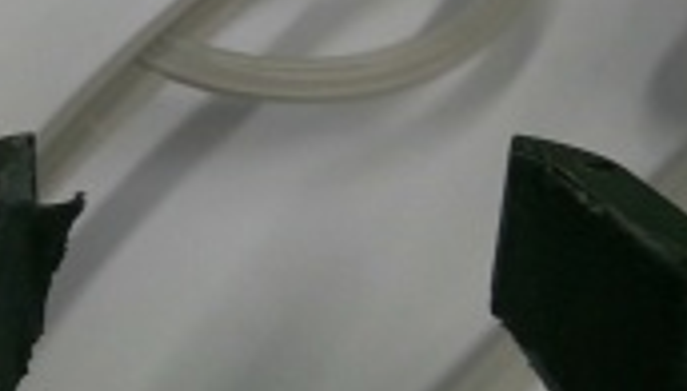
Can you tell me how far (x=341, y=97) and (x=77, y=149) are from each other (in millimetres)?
60

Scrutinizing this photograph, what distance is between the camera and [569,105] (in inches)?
8.28

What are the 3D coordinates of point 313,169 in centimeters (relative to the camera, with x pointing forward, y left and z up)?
(19.1, 0.7, 0.6)

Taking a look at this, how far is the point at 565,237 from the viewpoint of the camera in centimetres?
9.4

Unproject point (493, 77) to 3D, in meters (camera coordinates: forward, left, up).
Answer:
(0.212, -0.034, 0.028)

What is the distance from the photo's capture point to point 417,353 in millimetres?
173

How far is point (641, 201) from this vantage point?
0.296 feet

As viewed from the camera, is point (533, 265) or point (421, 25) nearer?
point (533, 265)

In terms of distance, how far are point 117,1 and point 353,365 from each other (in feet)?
0.347

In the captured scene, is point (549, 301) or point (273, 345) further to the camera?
point (273, 345)

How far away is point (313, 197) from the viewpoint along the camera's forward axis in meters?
0.187

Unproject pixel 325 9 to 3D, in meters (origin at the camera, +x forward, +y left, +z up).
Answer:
(0.216, 0.005, 0.046)

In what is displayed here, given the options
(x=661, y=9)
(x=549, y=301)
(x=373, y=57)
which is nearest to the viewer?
(x=549, y=301)

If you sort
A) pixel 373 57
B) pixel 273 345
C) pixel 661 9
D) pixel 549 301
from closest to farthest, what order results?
pixel 549 301 < pixel 273 345 < pixel 373 57 < pixel 661 9

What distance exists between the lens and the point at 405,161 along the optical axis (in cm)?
19.6

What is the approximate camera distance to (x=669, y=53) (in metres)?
0.224

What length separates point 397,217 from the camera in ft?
0.617

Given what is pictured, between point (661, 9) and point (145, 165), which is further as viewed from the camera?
point (661, 9)

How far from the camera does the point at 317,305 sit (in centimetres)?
17.5

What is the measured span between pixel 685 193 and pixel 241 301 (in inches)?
3.94

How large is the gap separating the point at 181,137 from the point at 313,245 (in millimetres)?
38

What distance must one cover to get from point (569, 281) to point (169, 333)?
9.4 cm

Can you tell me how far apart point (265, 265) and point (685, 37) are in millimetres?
123
